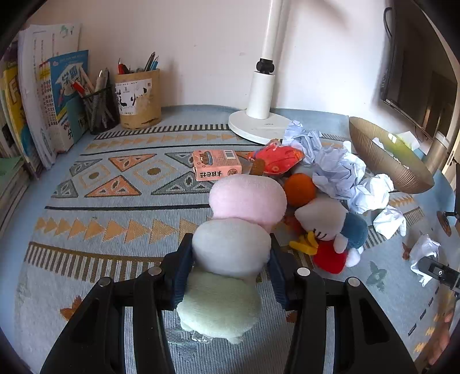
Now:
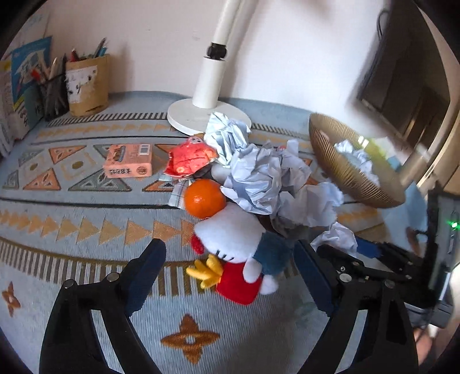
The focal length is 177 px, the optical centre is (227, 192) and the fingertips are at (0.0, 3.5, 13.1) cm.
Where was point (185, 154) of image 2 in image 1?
[276, 155]
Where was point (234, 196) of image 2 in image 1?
[322, 185]
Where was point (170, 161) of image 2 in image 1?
[255, 163]
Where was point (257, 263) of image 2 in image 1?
[344, 238]
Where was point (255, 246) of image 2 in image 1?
[341, 224]
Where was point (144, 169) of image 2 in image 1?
[235, 171]
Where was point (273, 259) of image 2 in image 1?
[357, 232]
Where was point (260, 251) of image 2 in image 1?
[345, 228]
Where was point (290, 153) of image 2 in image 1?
[347, 152]
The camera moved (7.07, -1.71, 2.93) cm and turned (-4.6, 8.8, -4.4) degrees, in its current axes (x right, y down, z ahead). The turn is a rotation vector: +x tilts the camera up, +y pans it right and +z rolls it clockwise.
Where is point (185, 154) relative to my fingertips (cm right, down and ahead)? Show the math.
In image 1: (276, 155)
Lens distortion: small
Corrected for the turn = (276, 155) rotated by (4.6, -8.8, 4.4) degrees = (252, 144)
Parallax in x = 252 - 185 = 67 px
Pixels from centre = 252 - 227 = 25 px
Depth = (focal length · move right - pixels from centre · move ahead) / parallax = (177 · 7.07 - 25 · 2.93) / 67 = (1251.39 - 73.25) / 67 = 1178.14 / 67 = 17.6 cm
Right of the camera ≈ -4.3 cm
Down from the camera ≈ -3.9 cm
Offset = (right, down, depth) - fingertips = (-4.3, -3.9, 17.6) - (0.0, 3.5, 13.1) = (-4.3, -7.4, 4.5) cm
Would the fingertips close on that exact spot? no
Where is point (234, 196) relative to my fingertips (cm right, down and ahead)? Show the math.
In image 1: (322, 185)
Lens distortion: too large to triangulate
Depth ≈ 14.3 cm
Right of the camera = (x - centre x) · depth / focal length = (234 - 227) · 14.3 / 177 = 0.6 cm
Down from the camera = (y - centre y) · depth / focal length = (196 - 192) · 14.3 / 177 = 0.3 cm
Offset = (right, down, depth) - fingertips = (0.6, 0.3, 14.3) - (0.0, 3.5, 13.1) = (0.6, -3.2, 1.2) cm
Would the fingertips close on that exact spot? no
